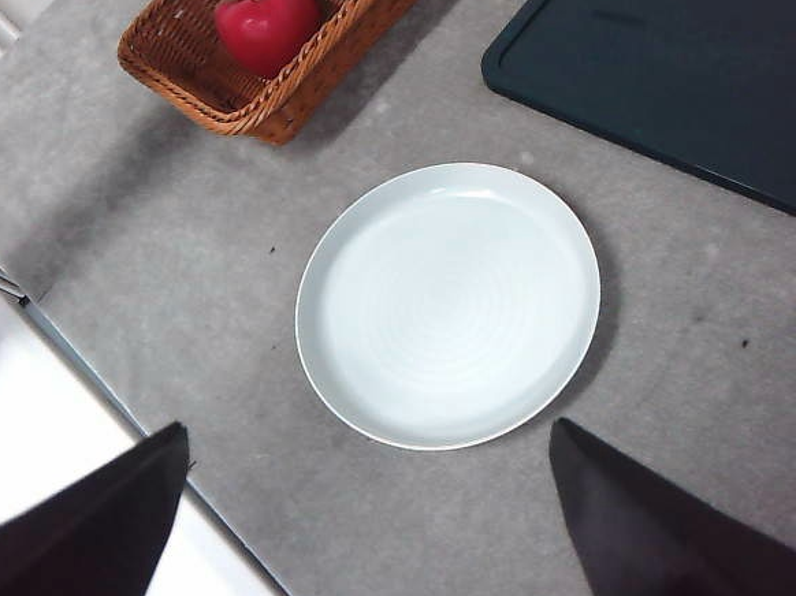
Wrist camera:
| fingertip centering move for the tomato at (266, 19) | left: 7.6 centimeters, up: 9.4 centimeters |
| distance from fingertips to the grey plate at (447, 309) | 26.2 centimeters |
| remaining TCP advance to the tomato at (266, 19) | 39.7 centimeters |
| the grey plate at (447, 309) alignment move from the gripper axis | right: 4.8 centimeters, down: 7.5 centimeters |
